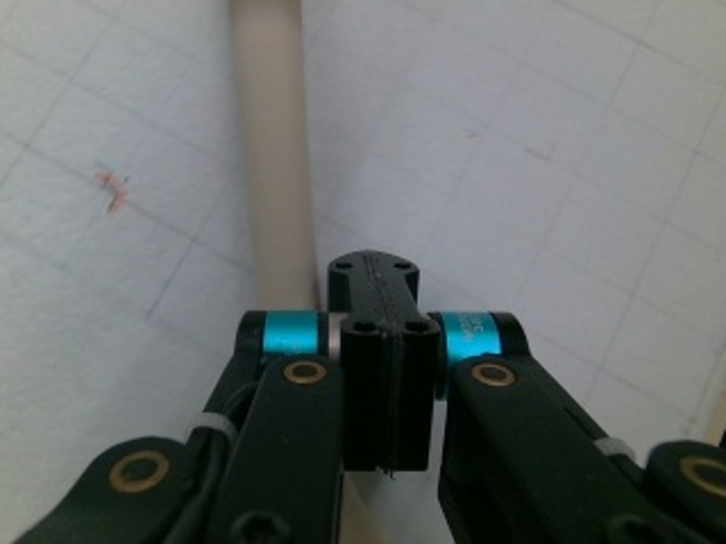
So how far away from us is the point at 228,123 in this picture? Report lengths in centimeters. 11.7 centimeters.
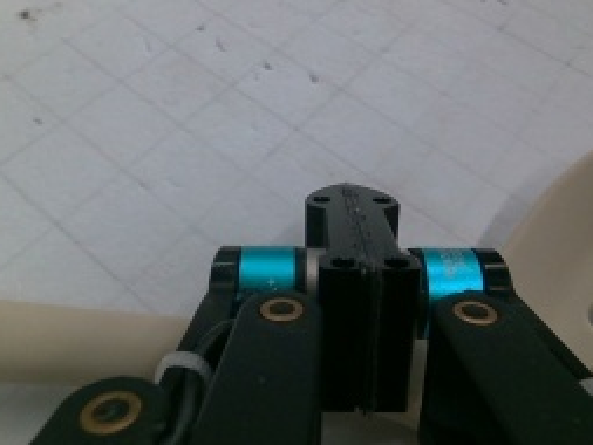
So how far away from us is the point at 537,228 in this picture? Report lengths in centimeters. 10.2 centimeters.
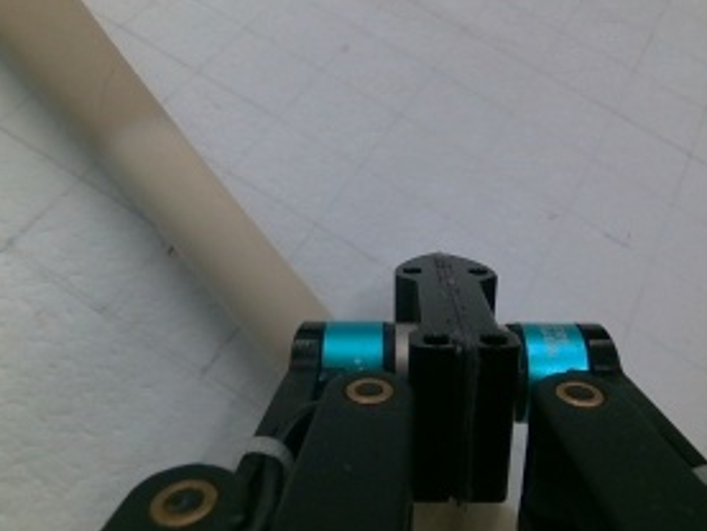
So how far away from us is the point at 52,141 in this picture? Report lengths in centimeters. 12.6 centimeters.
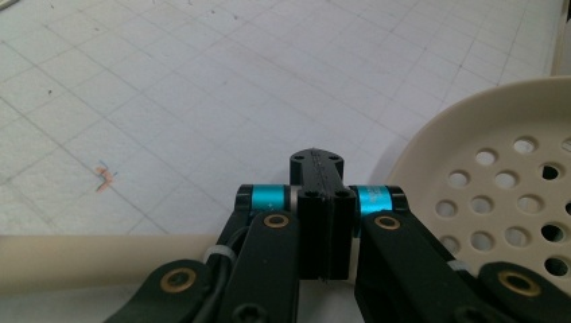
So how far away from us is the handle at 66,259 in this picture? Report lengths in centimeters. 8.1 centimeters.
